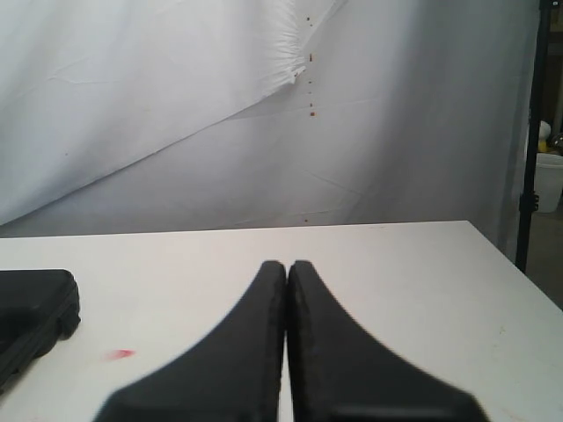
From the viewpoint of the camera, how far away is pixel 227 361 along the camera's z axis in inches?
2.65

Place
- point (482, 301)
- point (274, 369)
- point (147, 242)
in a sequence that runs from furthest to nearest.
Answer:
point (147, 242), point (482, 301), point (274, 369)

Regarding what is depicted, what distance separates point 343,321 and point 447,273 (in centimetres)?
53.4

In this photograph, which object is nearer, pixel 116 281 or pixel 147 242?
pixel 116 281

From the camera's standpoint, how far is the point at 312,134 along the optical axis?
0.940 meters

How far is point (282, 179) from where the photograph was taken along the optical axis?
0.974m

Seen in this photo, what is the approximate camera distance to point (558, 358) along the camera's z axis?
42.0 cm

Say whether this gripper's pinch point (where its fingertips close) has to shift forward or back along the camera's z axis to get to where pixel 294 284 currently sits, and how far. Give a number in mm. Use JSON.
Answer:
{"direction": "back", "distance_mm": 19}

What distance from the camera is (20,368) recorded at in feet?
1.300

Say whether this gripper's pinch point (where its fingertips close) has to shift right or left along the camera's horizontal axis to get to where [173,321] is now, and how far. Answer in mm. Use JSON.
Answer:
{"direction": "left", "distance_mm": 122}

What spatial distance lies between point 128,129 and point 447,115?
0.677m

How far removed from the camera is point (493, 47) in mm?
891

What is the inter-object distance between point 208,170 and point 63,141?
11.90 inches

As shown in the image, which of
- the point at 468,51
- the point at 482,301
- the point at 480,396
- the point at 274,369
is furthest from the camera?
the point at 468,51

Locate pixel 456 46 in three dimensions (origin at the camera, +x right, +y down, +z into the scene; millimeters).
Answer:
(356, -298, 889)

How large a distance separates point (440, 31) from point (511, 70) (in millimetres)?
175

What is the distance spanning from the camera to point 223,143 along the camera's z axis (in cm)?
93.6

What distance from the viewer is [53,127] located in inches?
35.31

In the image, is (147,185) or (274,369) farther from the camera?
(147,185)

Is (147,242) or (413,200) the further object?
(413,200)

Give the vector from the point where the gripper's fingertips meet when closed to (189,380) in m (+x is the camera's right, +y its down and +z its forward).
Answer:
(-0.014, -0.008, -0.060)

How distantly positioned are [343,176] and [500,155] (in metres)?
0.348

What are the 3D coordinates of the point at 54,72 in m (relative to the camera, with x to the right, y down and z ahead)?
(-0.444, -0.236, 0.859)

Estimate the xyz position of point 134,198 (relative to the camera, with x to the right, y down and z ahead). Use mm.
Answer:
(-327, 12, 970)

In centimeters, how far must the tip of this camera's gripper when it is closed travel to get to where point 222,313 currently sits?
40.2

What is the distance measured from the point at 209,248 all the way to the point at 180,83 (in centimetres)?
39.2

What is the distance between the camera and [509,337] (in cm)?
45.1
